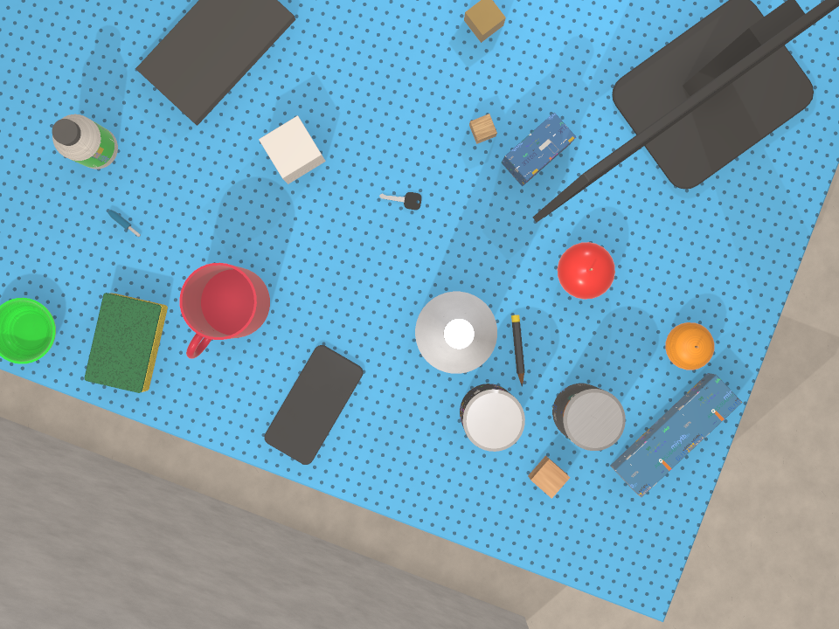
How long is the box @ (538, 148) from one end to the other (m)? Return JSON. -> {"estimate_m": 0.09}
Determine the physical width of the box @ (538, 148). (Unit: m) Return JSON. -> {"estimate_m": 0.04}
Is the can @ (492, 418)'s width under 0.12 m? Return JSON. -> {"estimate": true}
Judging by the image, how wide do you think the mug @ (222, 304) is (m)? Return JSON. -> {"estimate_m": 0.11}
